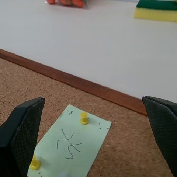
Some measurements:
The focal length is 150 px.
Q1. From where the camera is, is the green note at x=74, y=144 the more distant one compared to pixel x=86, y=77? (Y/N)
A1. N.

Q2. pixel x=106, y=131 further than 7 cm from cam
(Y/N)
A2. Y.

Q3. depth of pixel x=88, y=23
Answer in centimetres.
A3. ~34.5 cm.

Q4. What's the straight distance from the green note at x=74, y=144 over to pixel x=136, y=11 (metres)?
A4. ~0.349 m.

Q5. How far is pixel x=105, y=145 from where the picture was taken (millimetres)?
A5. ~127 mm.

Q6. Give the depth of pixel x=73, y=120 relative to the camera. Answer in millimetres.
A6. ~144 mm.

